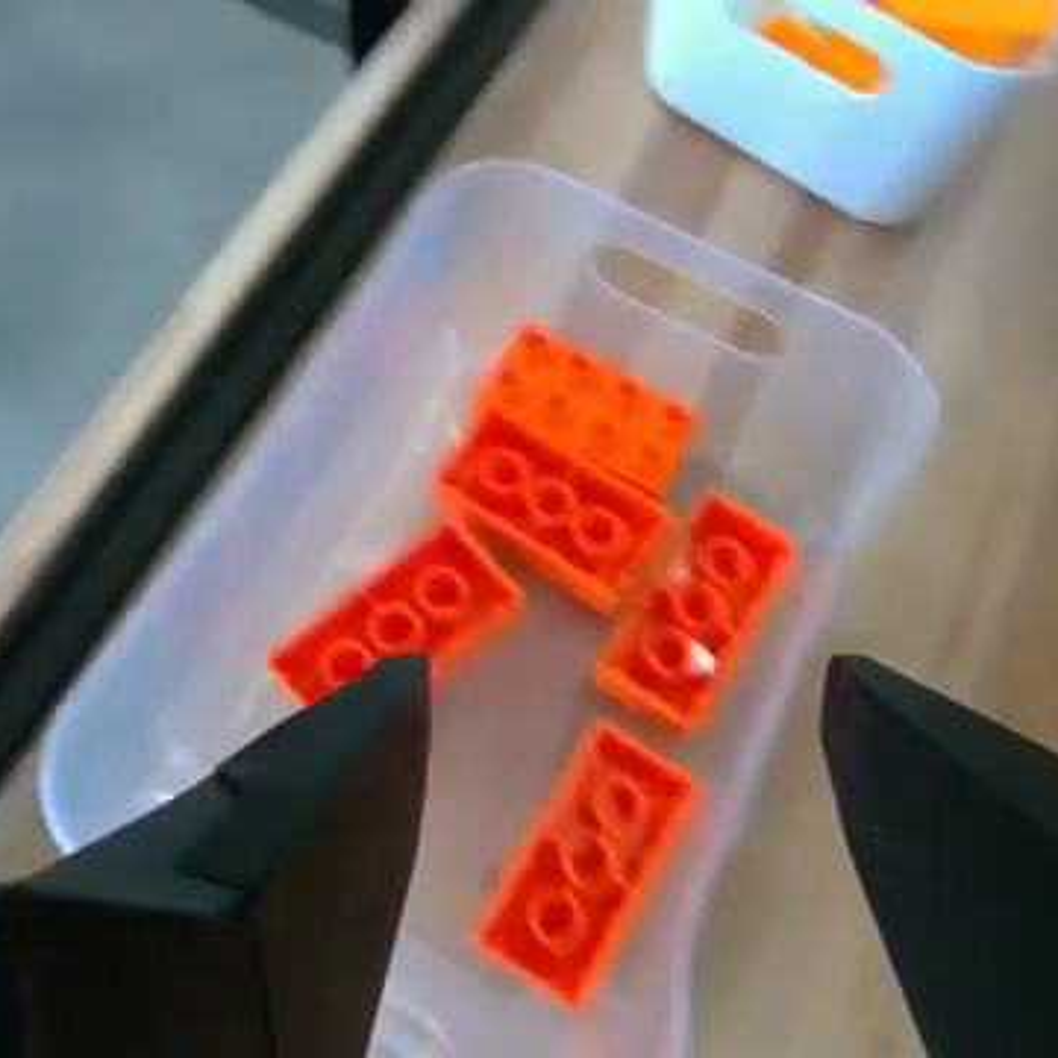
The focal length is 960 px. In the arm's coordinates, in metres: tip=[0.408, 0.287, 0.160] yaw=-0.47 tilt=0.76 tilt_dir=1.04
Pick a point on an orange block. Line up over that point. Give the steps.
Orange block: pixel (586, 865)
Spot straight below the gripper: (566, 840)
Gap right in the picture ≈ 0.004 m
Gap up in the picture ≈ -0.006 m
Picture right, in the arm's axes = (cos(yaw), sin(yaw)) = (cos(-0.47), sin(-0.47)) = (0.892, -0.453)
Picture up, in the arm's axes = (-sin(yaw), cos(yaw)) = (0.453, 0.892)
Move = gap right × picture right + gap up × picture up = 0.004 × (0.892, -0.453) + (-0.006) × (0.453, 0.892) = (0.001, -0.007) m
New position = tip + move = (0.408, 0.287) + (0.001, -0.007) = (0.409, 0.280) m
Distance to move = √(0.001² + (-0.007)²) = 0.007 m
Lined up already (within 0.02 m)? 0.007 < 0.02, so yes
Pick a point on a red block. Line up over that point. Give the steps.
Red block: pixel (580, 524)
Spot straight below the gripper: (566, 840)
Gap right in the picture ≈ 0.003 m
Gap up in the picture ≈ 0.084 m
Picture right, in the arm's axes = (cos(yaw), sin(yaw)) = (cos(-0.47), sin(-0.47)) = (0.892, -0.453)
Picture up, in the arm's axes = (-sin(yaw), cos(yaw)) = (0.453, 0.892)
Move = gap right × picture right + gap up × picture up = 0.003 × (0.892, -0.453) + 0.084 × (0.453, 0.892) = (0.041, 0.074) m
New position = tip + move = (0.408, 0.287) + (0.041, 0.074) = (0.449, 0.361) m
Distance to move = √(0.041² + 0.074²) = 0.085 m
Lined up already (within 0.02 m)? 0.085 ≥ 0.02, so no
